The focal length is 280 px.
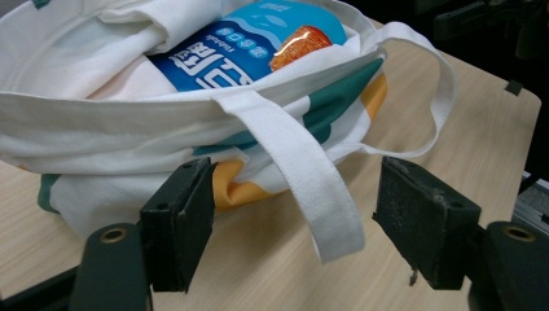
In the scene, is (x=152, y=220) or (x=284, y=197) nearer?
(x=152, y=220)

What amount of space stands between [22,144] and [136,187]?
0.060 meters

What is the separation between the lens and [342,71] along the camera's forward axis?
224 millimetres

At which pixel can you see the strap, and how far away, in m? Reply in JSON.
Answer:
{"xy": [304, 169], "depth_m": 0.119}

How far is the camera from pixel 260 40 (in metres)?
0.255

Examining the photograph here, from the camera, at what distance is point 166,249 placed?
6.9 cm

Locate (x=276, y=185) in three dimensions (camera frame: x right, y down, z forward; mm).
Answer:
(1, 20, 188)

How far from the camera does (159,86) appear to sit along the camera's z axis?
0.667ft

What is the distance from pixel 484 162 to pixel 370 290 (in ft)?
0.765

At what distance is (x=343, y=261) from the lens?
221 mm

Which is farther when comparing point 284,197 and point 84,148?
point 284,197

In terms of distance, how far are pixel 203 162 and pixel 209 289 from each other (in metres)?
0.132

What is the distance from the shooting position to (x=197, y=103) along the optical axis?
0.507 ft

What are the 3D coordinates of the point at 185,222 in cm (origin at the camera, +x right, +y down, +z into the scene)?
(-2.3, 1.7, 7.3)

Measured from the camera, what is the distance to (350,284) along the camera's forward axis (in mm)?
210

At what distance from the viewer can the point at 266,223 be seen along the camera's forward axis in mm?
231

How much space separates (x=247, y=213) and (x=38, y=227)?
151 millimetres

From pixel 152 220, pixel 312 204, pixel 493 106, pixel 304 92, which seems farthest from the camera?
pixel 493 106
